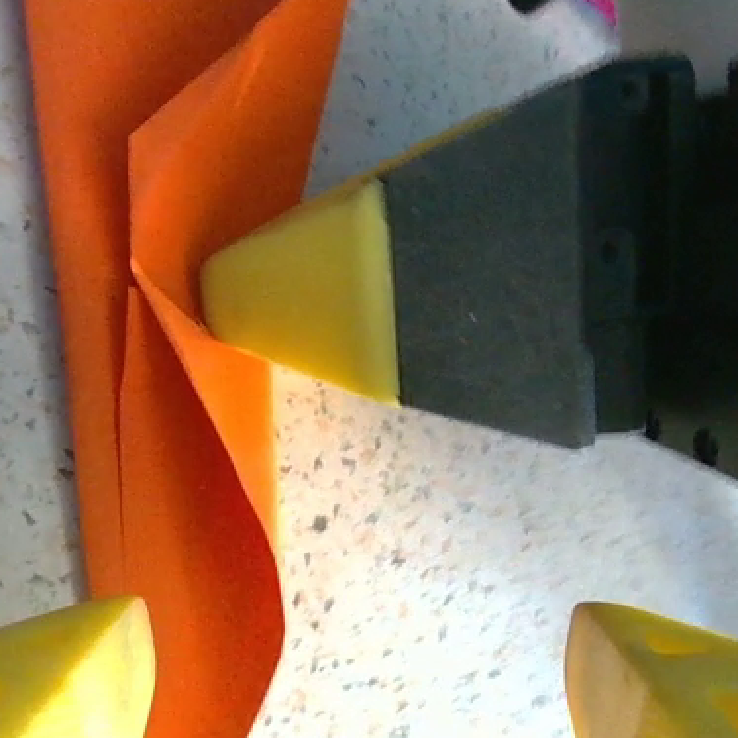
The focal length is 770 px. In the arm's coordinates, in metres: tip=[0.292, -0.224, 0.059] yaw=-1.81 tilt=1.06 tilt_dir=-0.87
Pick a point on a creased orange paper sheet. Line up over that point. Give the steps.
Creased orange paper sheet: at (183, 10)
Spot straight below the gripper: (156, 631)
Offset right in the image ≈ -0.008 m (measured in the arm's xy plane; from this camera angle, the point appears right of the landing spot)
Offset up in the image ≈ 0.114 m
Image right, in the arm's axes = (cos(yaw), sin(yaw)) = (cos(-1.81), sin(-1.81)) = (-0.237, -0.972)
Image up, in the arm's axes = (-sin(yaw), cos(yaw)) = (0.972, -0.237)
Move = offset right × image right + offset up × image up = -0.008 × (-0.237, -0.972) + 0.114 × (0.972, -0.237) = (0.113, -0.019) m
Goal = tip + move = (0.292, -0.224) + (0.113, -0.019) = (0.405, -0.243) m
Length of the move = √(0.113² + (-0.019)²) = 0.115 m
Lined up to begin with (within 0.02 m)? 0.115 ≥ 0.02, so no
